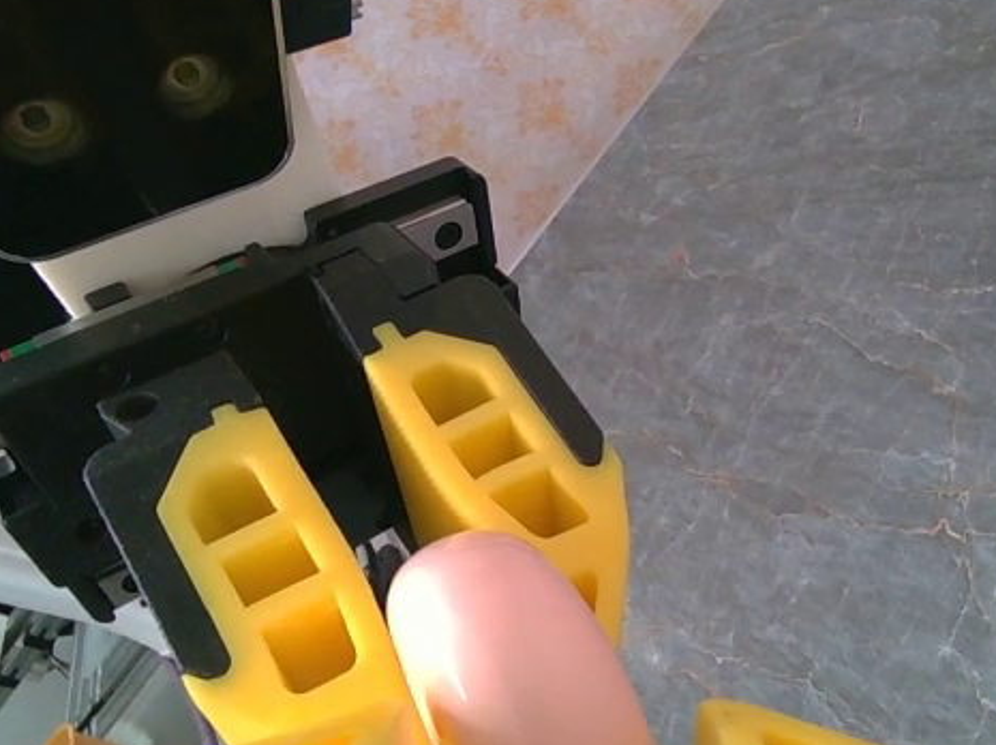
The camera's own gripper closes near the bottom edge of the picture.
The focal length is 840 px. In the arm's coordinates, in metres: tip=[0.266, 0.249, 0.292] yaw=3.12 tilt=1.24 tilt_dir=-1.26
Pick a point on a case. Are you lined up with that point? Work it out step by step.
Case: pixel (527, 741)
Where the gripper would land, going straight down: (555, 738)
Error right in the picture ~ 0.002 m
Error up in the picture ~ -0.002 m
Picture right, in the arm's axes = (cos(yaw), sin(yaw)) = (cos(3.12), sin(3.12)) = (-1.000, 0.022)
Picture up, in the arm's axes = (-sin(yaw), cos(yaw)) = (-0.022, -1.000)
Move = error right * picture right + error up * picture up = 0.002 * (-1.000, 0.022) + (-0.002) * (-0.022, -1.000) = (-0.002, 0.002) m
Goal = tip + move = (0.266, 0.249) + (-0.002, 0.002) = (0.264, 0.251) m
Distance to move = sqrt((-0.002)**2 + 0.002**2) = 0.003 m
Lined up (within 0.02 m)? 0.003 < 0.02, so yes
